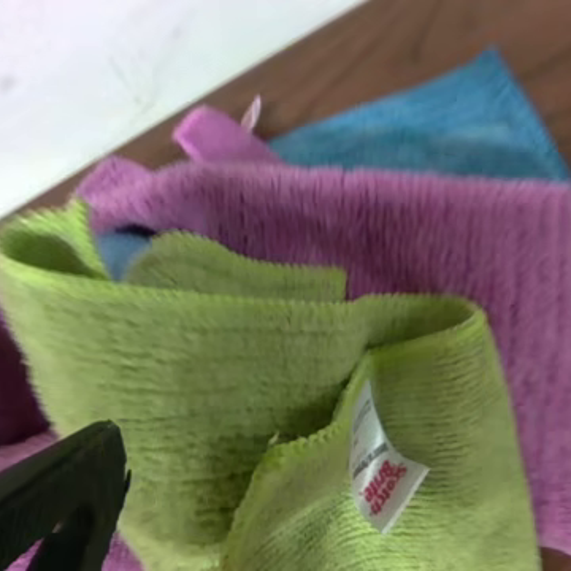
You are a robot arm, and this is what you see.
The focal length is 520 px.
The lateral shift required before the jaws line up with the ribbed green cloth at (216, 351) is 3 cm left.
Your fingertips get to the white care label at (389, 476) if you move the hand 1 cm right, 4 cm down and 3 cm forward.
Ignoring sideways offset, the ribbed green cloth at (216, 351) is ahead of the fingertips along the tool axis by 3 cm.
